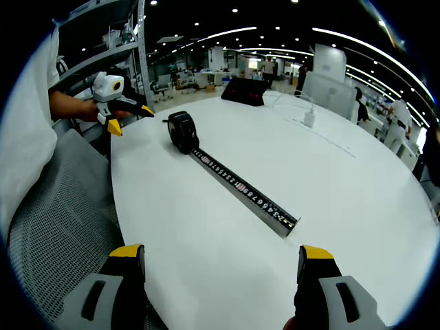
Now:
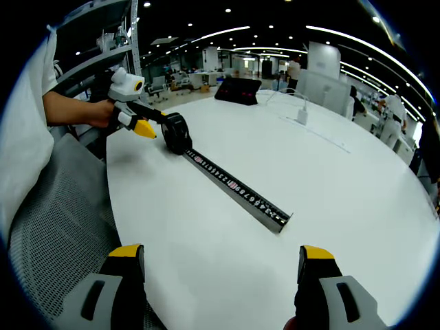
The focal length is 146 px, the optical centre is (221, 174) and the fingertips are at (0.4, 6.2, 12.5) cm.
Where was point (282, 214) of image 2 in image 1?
[290, 218]
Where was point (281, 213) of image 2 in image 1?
[289, 217]
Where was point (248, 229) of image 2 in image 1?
[255, 232]
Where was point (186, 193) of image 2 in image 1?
[193, 193]
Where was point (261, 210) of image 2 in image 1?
[269, 213]
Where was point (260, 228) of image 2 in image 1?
[266, 231]
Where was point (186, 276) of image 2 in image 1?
[187, 276]
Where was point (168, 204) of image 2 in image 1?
[174, 204]
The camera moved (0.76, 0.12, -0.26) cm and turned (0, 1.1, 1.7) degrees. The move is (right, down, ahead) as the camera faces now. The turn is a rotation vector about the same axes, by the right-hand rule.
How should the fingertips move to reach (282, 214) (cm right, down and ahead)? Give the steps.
Same point in image 1: (290, 218)
Lens distortion: too large to triangulate
Depth by eye ≈ 17.7 cm
Right of the camera ≈ 8.1 cm
Down from the camera ≈ 5.4 cm
From the fingertips = (right, down, depth) − fingertips = (8.1, 5.4, 17.7) − (0.4, 6.2, 12.5) = (7.7, -0.8, 5.2) cm
Is that point where the fingertips would close? no
